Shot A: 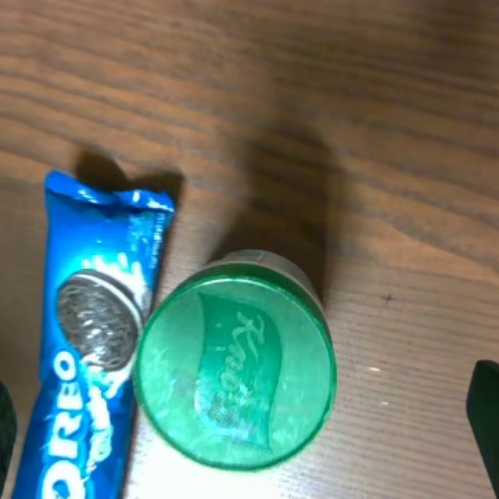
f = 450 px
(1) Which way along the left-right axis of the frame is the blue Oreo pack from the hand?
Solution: Left.
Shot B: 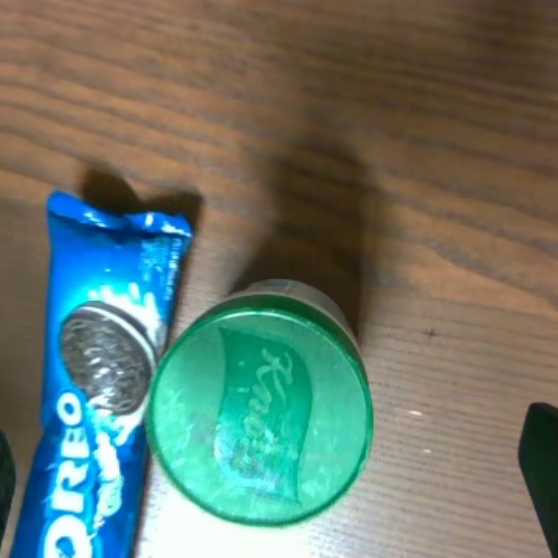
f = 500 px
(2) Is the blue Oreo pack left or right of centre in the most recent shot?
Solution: Left.
